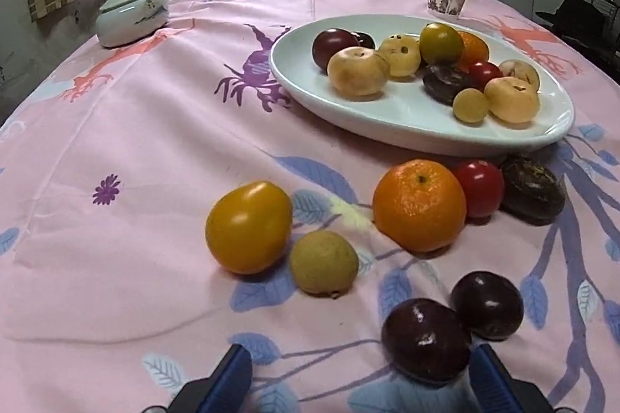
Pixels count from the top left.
1. Which of the small tan round fruit at (x=325, y=261) or the small red tomato at (x=481, y=188) would a right-to-left scan of the image pass over second?
the small tan round fruit
2. If you average the pixel positions of the small red tomato at (x=481, y=188) and the small tan round fruit at (x=325, y=261), is the result to the left or right of the small red tomato at (x=481, y=188)?
left
3. Sliding the yellow-orange egg-shaped tomato at (x=248, y=227) straight sideways in the image until it meets the flat dark brown fruit at (x=533, y=188), which direction would it travel: right or left?
right
4. After a 180-degree roll of the camera about its lens axis, is the flat dark brown fruit at (x=533, y=188) pictured to the left or right of the bright orange mandarin at (x=418, y=204)?
left
